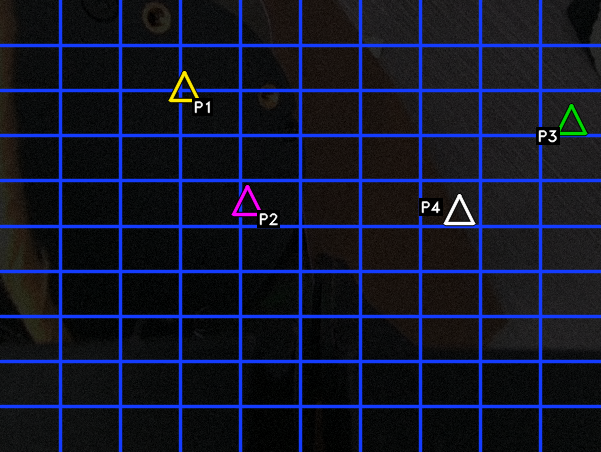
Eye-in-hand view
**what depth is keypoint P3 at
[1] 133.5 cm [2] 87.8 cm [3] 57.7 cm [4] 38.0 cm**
4

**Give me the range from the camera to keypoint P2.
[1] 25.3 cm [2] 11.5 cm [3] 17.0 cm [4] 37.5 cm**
2

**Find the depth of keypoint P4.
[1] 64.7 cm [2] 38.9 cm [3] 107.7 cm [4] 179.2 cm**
2

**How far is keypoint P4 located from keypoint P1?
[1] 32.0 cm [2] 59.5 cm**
1

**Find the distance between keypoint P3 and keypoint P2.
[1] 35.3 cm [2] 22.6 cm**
1

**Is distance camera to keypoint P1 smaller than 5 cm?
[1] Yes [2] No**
2

